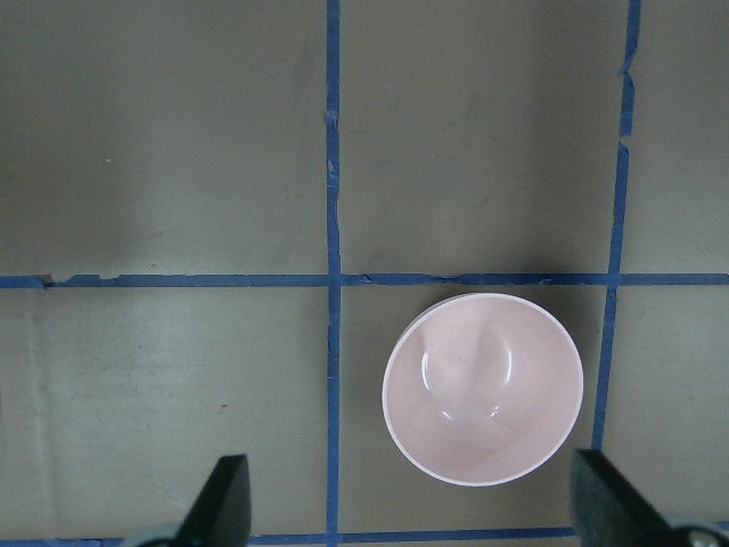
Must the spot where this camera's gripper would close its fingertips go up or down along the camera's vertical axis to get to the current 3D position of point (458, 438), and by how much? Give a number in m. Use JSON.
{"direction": "down", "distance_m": 0.082}

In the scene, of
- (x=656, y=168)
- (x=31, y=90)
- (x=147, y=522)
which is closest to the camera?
(x=31, y=90)

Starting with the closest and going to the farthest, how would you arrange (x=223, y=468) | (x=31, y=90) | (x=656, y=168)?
1. (x=223, y=468)
2. (x=31, y=90)
3. (x=656, y=168)

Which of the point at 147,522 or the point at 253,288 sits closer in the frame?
the point at 253,288

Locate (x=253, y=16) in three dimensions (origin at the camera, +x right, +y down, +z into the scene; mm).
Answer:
(-89, -191, 395)

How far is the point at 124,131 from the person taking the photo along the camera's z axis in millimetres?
405

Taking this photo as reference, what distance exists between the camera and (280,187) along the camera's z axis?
418 mm

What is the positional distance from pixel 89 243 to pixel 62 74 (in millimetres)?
129

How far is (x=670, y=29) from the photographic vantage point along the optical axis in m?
0.411

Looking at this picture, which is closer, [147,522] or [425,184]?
[425,184]

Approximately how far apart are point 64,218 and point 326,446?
285 millimetres

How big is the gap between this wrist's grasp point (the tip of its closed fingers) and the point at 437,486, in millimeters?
344

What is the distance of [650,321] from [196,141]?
15.99 inches

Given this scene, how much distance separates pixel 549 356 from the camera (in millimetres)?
418

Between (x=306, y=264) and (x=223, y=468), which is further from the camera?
(x=306, y=264)

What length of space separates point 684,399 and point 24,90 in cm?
60.1

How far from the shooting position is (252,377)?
444 mm

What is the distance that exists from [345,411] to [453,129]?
0.253 meters

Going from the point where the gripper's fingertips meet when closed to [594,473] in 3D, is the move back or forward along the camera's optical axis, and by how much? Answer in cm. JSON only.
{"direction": "back", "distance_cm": 2.8}

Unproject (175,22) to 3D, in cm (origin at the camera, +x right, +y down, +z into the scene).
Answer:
(-14.6, -18.6, 39.4)

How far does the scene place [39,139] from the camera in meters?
0.403

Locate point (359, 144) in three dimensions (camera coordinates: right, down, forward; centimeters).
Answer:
(-0.9, -9.9, 41.5)

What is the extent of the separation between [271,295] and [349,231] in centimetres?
8.3

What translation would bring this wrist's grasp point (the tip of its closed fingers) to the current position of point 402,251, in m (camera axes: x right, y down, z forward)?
(0.015, -0.075, 0.273)

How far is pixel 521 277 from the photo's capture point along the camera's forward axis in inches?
17.41

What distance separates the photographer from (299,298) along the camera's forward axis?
43.4cm

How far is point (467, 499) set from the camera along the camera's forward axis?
1.564 ft
